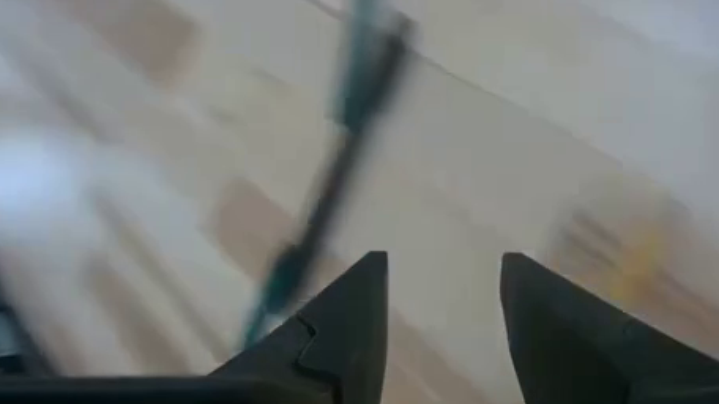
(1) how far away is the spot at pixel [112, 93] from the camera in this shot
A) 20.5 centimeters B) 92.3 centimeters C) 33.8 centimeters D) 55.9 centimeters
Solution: C) 33.8 centimeters
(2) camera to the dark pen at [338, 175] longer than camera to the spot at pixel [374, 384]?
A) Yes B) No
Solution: A) Yes
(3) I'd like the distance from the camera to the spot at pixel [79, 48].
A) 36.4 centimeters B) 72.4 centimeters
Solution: A) 36.4 centimeters
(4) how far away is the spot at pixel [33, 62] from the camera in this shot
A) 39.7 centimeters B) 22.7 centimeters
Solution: A) 39.7 centimeters
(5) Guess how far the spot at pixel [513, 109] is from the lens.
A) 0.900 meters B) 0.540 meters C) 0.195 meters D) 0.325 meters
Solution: C) 0.195 meters
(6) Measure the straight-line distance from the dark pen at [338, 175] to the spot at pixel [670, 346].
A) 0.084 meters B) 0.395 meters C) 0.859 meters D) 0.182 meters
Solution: D) 0.182 meters
